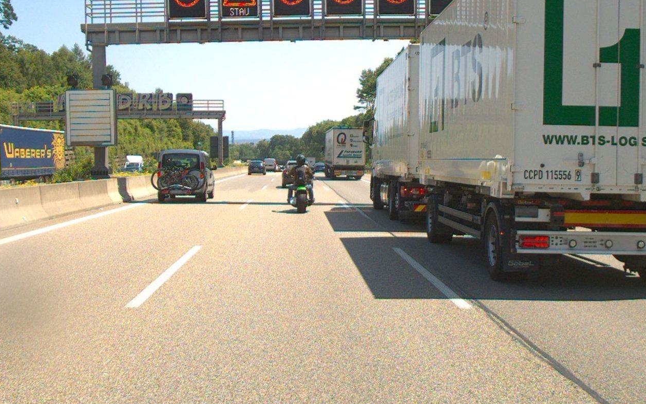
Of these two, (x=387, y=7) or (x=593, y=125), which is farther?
(x=387, y=7)

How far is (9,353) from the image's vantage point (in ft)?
21.8

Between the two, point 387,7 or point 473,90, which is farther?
point 387,7

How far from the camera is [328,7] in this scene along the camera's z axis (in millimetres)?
29634

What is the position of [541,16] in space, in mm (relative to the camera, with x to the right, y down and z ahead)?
(2402, -1941, 9057)

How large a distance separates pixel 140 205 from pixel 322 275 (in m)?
17.9

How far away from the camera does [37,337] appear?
7.19 meters

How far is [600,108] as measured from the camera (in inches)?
360

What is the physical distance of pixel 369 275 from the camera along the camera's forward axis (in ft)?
37.1

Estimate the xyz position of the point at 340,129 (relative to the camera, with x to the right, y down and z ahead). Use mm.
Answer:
(1356, -5387, 64366)

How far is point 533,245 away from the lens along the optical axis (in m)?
9.44

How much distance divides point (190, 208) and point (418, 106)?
11088mm

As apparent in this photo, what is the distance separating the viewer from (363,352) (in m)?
6.69

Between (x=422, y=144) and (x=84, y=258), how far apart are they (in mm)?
8038

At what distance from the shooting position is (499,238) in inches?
420

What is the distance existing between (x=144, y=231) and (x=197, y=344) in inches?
443

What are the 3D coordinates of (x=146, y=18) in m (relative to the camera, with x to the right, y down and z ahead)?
(-6.66, -6.60, 30.89)

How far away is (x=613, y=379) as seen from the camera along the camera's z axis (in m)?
6.01

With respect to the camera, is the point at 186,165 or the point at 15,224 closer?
the point at 15,224

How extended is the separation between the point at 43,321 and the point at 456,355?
389cm

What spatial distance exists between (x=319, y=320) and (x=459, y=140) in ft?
18.7

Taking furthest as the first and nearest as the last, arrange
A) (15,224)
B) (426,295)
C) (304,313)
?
(15,224) > (426,295) > (304,313)

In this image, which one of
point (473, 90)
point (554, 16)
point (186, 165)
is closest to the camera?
point (554, 16)
